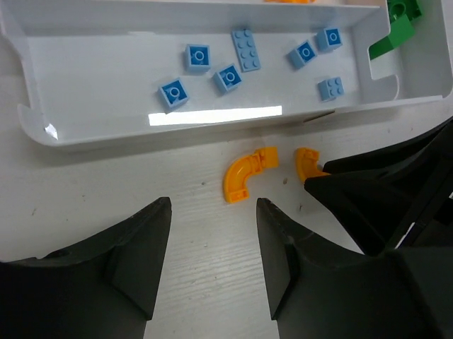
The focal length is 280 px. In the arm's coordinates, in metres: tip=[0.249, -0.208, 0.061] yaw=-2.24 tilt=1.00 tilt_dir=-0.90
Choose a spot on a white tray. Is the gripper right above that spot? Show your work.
White tray: at (96, 59)
Where the gripper would land: (193, 200)
Gap right in the image ≈ -0.067 m
Gap up in the image ≈ 0.094 m
Image right, in the arm's axes = (cos(yaw), sin(yaw)) = (cos(-2.24), sin(-2.24)) = (-0.620, -0.784)
Image up, in the arm's axes = (-sin(yaw), cos(yaw)) = (0.784, -0.620)
Move = gap right · image right + gap up · image up = -0.067 · (-0.620, -0.784) + 0.094 · (0.784, -0.620) = (0.115, -0.006) m
Target = tip + move = (0.249, -0.208) + (0.115, -0.006) = (0.364, -0.214) m
Distance to move = √(0.115² + (-0.006)²) = 0.115 m
Lined up (within 0.02 m)? 0.115 ≥ 0.02, so no
